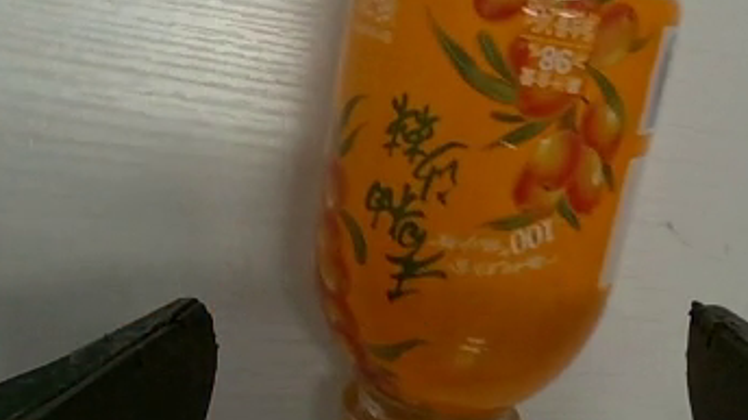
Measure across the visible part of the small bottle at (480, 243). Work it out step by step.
Physical span ≈ 5.5 cm
Endpoints: (324, 211), (611, 270)
Apparent span = √((611 − 324)² + (270 − 211)²) = 293 px
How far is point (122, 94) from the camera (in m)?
0.19
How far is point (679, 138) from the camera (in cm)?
22.9
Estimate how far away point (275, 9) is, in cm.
19.5
